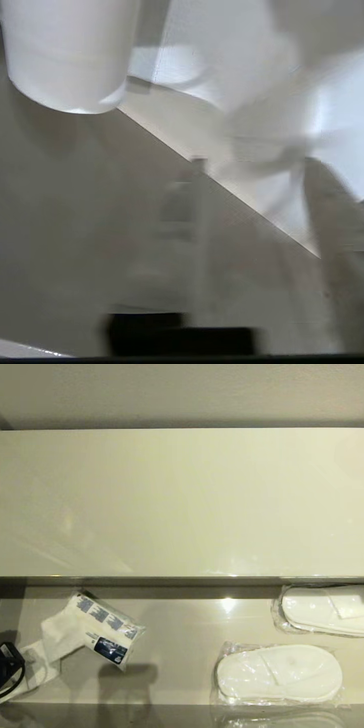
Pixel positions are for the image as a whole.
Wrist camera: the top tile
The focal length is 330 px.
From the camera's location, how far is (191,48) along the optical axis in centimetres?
19.3

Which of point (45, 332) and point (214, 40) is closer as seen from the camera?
point (45, 332)

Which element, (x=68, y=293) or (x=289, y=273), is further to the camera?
(x=289, y=273)

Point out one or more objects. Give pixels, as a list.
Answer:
- toilet roll (65, 55)

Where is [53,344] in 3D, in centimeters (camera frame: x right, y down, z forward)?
(-4.7, 6.0, 12.6)

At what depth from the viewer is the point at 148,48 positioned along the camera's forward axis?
19.4cm

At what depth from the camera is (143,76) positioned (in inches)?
8.14

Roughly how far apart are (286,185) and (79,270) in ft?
0.592

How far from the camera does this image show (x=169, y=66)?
20.2 centimetres

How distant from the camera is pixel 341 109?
186mm

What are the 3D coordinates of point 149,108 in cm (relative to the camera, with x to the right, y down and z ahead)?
(-2.1, -5.0, 22.3)

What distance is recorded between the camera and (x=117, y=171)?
0.196 metres

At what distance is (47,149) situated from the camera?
0.170 meters

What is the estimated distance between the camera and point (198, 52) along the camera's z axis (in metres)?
0.194

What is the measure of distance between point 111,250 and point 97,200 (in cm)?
2.8

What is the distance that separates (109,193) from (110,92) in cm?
5.5

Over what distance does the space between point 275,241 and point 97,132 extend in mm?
178

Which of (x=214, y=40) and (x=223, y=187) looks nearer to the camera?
(x=214, y=40)
